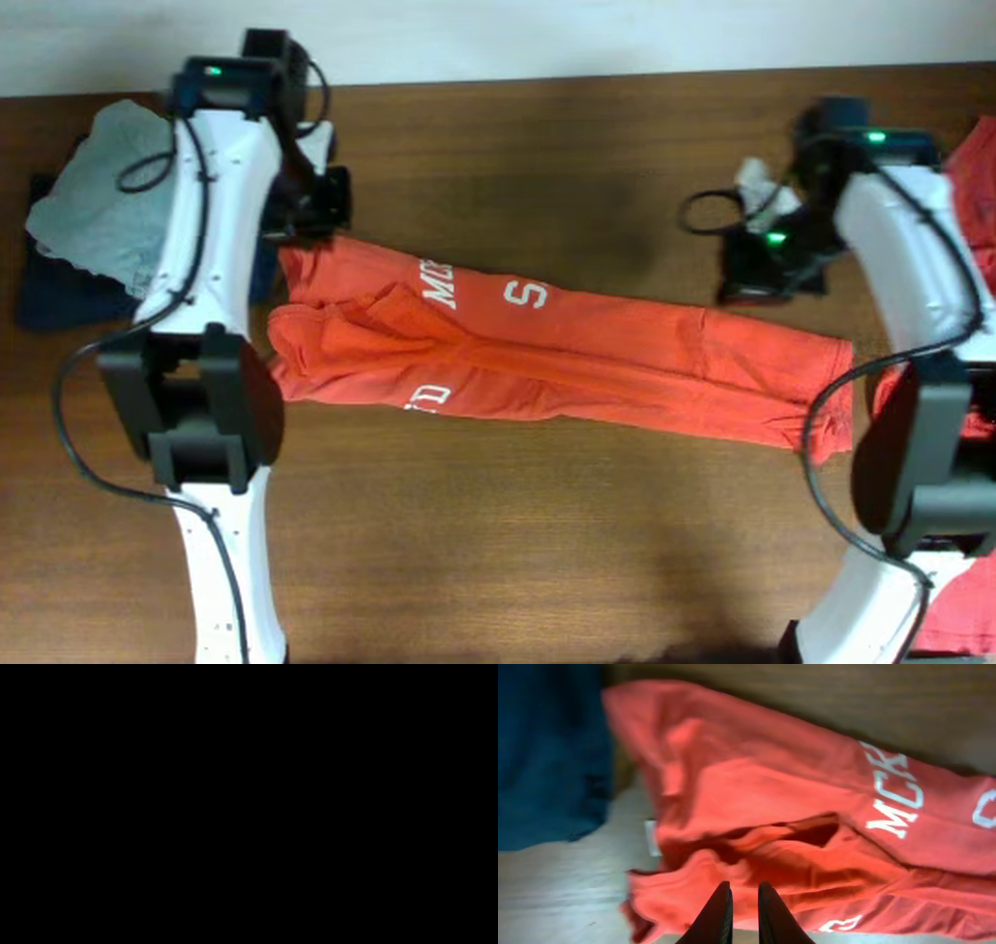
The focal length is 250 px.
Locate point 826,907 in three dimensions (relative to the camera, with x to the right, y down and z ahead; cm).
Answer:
(7.1, 9.3, 22.7)

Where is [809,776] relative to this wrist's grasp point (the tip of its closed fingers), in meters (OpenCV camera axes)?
(0.040, -0.052, 0.064)

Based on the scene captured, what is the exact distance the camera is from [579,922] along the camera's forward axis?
0.24 metres

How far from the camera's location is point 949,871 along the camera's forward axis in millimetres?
227

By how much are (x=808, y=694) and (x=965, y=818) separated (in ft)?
0.52

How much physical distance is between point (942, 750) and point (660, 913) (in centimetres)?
25.6

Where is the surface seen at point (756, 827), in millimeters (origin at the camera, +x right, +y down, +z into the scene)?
(6, 17, 183)

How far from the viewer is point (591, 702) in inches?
5.89

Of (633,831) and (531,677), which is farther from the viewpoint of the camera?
(633,831)

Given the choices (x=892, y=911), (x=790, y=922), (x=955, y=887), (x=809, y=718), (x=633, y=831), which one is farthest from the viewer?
(x=892, y=911)

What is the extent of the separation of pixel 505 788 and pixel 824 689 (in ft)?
0.66

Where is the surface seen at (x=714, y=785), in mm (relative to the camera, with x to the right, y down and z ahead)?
(-20, -11, 152)

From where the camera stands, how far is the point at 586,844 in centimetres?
20.6

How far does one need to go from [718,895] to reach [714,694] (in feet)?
0.39

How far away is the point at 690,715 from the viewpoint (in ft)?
0.48

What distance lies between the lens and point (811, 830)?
18.7 centimetres

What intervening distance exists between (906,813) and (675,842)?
166 millimetres

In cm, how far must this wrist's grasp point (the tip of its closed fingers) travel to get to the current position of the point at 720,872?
9.3

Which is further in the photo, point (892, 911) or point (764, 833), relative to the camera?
point (892, 911)

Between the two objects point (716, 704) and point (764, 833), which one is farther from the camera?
point (764, 833)

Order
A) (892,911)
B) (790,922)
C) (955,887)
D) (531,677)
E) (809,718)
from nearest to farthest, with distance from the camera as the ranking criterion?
(790,922) < (531,677) < (809,718) < (955,887) < (892,911)

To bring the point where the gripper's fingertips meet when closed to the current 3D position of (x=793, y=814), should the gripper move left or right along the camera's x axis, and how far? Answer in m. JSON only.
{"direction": "right", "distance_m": 0.032}

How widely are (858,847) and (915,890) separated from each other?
0.09 metres

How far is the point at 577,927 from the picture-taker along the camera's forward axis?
241mm

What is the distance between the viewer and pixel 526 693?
0.13 meters

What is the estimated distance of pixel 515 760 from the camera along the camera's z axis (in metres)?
0.14

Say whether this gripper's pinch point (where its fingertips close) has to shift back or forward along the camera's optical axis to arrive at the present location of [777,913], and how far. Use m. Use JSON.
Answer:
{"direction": "back", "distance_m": 0.027}
